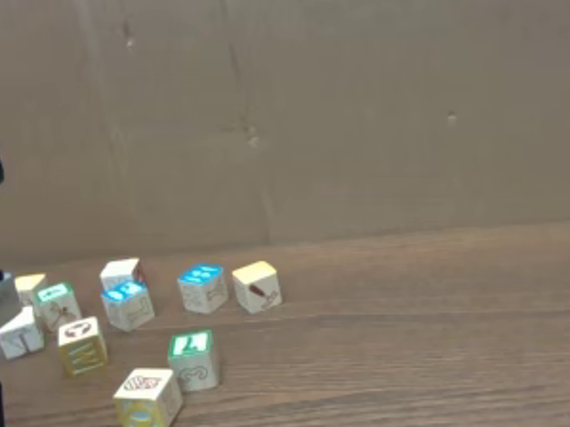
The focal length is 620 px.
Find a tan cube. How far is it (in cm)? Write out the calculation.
Position in the image: (81, 340)
Edges: (73, 322), (89, 371)
Span in pixels = √((89 − 73)² + (371 − 322)²) = 52 px
Actual span ≈ 4.0 cm
Depth = focal length × actual span / span in pixels = 620 × 4.0 / 52 = 47.7 cm
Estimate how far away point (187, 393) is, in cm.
43.7
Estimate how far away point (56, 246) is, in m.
0.706
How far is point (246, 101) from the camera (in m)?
0.597
